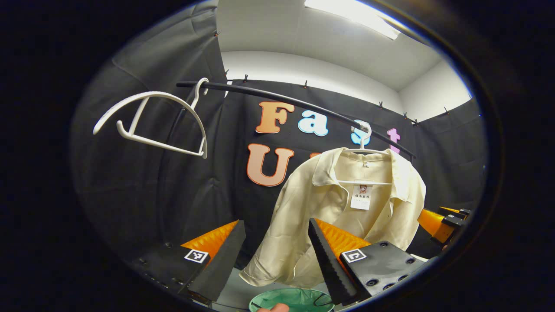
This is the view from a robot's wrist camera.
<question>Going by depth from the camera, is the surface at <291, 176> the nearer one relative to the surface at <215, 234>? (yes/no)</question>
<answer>no</answer>
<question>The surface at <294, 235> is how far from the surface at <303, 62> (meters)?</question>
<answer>2.503 metres</answer>
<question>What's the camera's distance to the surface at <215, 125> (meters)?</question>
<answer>0.947 metres</answer>
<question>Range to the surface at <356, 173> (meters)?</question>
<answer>0.362 metres</answer>
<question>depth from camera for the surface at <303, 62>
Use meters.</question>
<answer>1.739 metres</answer>
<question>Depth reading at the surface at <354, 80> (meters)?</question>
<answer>1.702 metres</answer>
